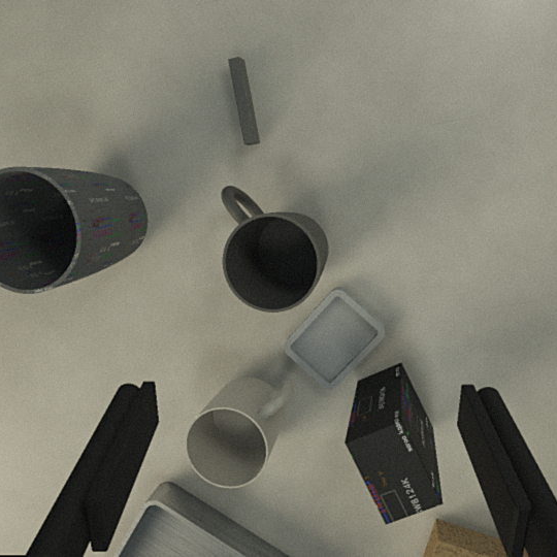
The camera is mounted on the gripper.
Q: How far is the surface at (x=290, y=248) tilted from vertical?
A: Approx. 90 deg.
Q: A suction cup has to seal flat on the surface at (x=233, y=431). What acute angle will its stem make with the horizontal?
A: Approx. 90 deg.
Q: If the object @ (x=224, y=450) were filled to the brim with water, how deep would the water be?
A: Approx. 71 mm.
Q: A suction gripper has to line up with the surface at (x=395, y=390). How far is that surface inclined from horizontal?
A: Approx. 90 deg.
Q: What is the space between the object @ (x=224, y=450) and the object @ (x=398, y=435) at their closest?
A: Approx. 53 mm.
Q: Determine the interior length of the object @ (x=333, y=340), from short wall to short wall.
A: Approx. 67 mm.
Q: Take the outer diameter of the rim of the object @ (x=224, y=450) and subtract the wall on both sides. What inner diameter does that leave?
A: Approx. 69 mm.
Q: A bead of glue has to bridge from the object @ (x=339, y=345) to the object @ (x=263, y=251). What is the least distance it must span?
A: Approx. 17 mm.
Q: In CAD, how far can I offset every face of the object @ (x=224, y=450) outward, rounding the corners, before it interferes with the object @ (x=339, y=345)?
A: Approx. 17 mm.
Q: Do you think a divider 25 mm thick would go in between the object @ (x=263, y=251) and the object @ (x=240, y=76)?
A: Yes.
